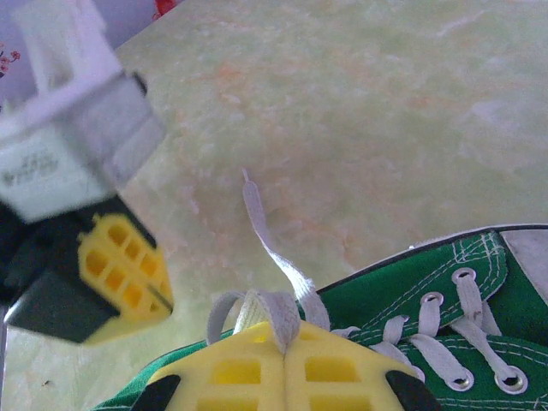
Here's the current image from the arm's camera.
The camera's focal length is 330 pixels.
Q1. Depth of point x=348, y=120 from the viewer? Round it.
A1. Roughly 26cm from the viewpoint.

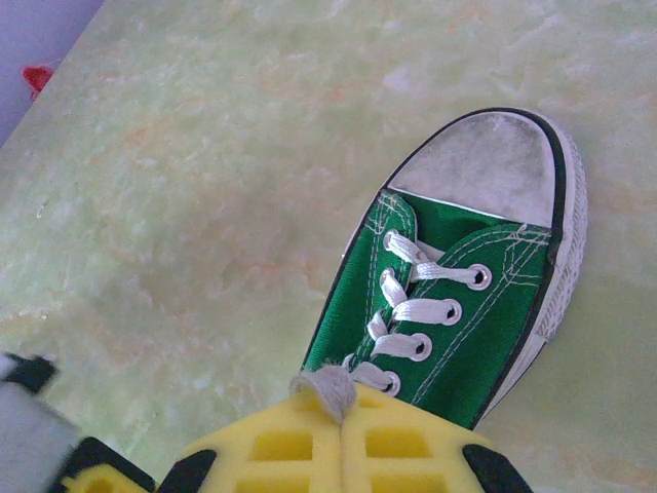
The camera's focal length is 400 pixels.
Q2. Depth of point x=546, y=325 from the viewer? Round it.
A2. Roughly 14cm from the viewpoint.

